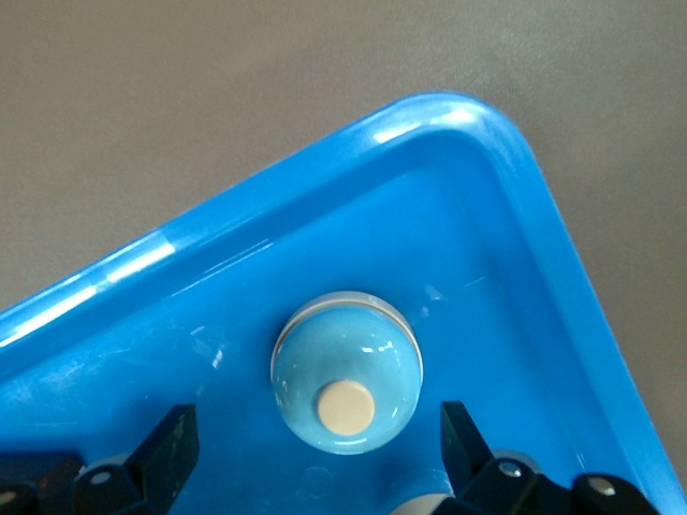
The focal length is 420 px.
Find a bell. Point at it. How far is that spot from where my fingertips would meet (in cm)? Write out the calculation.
Where the fingertips would meet: at (318, 410), depth ≈ 16.4 cm
Bell: at (346, 370), depth ≈ 14.9 cm
Forward = object depth - fingertip depth = 14.9 - 16.4 = -1.5 cm
Right of the fingertips ≈ 1.1 cm
Down from the fingertips ≈ -2.0 cm
Total distance = sqrt(forward^2 + right^2 + down^2) = sqrt((-1.5)^2 + 1.1^2 + (-2.0)^2) = 2.7 cm
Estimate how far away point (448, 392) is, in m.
0.188
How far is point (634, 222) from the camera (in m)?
0.178
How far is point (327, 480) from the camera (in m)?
0.196
